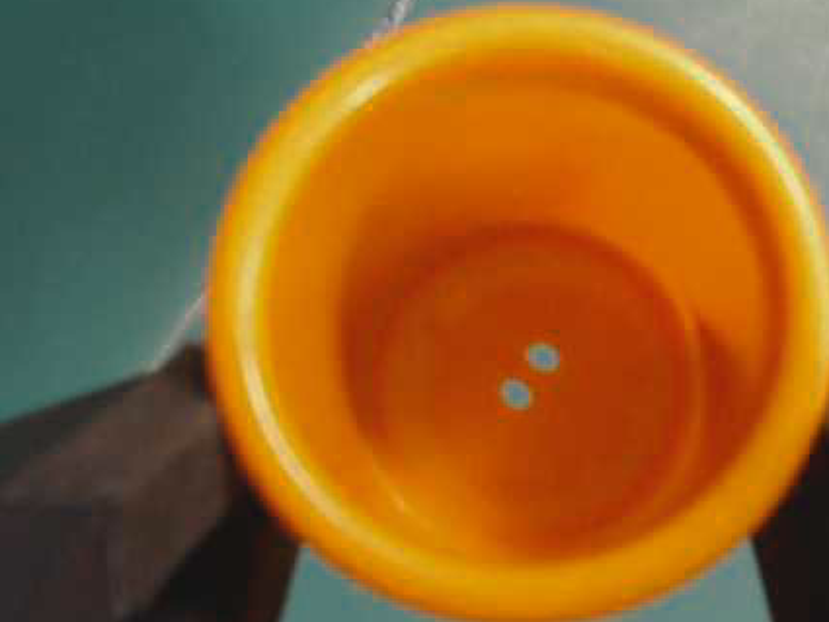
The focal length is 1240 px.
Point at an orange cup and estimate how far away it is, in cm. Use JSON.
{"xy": [521, 311], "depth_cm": 15.8}
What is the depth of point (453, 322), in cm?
15.7
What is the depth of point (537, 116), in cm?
12.6
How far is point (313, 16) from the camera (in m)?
0.35
